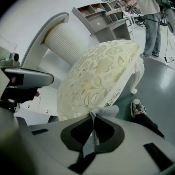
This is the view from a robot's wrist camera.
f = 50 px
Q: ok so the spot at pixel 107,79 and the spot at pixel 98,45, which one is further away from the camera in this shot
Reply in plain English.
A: In terms of distance to the camera, between the spot at pixel 107,79 and the spot at pixel 98,45 the larger belongs to the spot at pixel 98,45.
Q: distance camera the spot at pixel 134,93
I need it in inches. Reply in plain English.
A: From where the picture was taken, the spot at pixel 134,93 is about 13 in away.
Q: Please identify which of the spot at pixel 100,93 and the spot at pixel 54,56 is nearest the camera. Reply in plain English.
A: Measured from the camera, the closer of the spot at pixel 100,93 and the spot at pixel 54,56 is the spot at pixel 100,93.
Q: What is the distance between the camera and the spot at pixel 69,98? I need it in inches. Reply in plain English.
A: Seen from the camera, the spot at pixel 69,98 lies at a depth of 6 in.
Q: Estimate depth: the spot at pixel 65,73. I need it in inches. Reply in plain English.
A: From the lens, the spot at pixel 65,73 is about 36 in away.
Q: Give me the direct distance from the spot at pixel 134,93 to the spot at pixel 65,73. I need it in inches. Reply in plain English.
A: The real-world distance between the spot at pixel 134,93 and the spot at pixel 65,73 is approximately 41 in.
